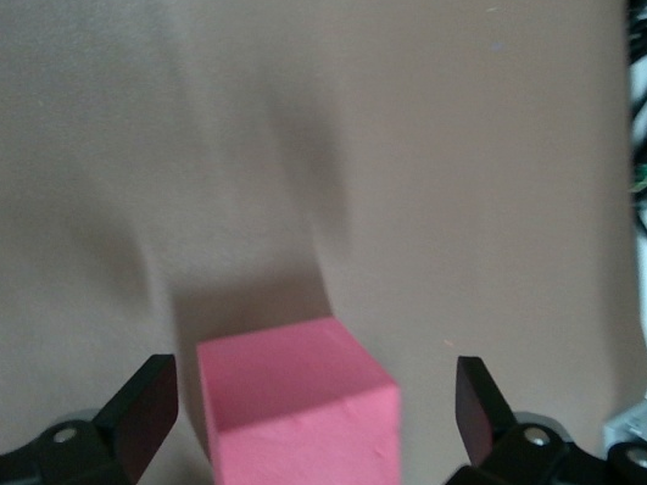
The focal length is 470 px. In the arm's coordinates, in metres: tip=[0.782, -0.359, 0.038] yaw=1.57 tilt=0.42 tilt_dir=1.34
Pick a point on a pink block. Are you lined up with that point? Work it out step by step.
Pink block: pixel (302, 406)
Going straight down, the gripper lands at: (316, 382)
Error right in the picture ≈ -0.009 m
Error up in the picture ≈ 0.002 m
Picture right, in the arm's axes = (cos(yaw), sin(yaw)) = (cos(1.57), sin(1.57)) = (0.001, 1.000)
Picture up, in the arm's axes = (-sin(yaw), cos(yaw)) = (-1.000, 0.001)
Move = error right · picture right + error up · picture up = -0.009 · (0.001, 1.000) + 0.002 · (-1.000, 0.001) = (-0.002, -0.009) m
Target = tip + move = (0.782, -0.359) + (-0.002, -0.009) = (0.780, -0.368) m
Distance to move = √((-0.002)² + (-0.009)²) = 0.009 m
Lined up (within 0.02 m)? 0.009 < 0.02, so yes
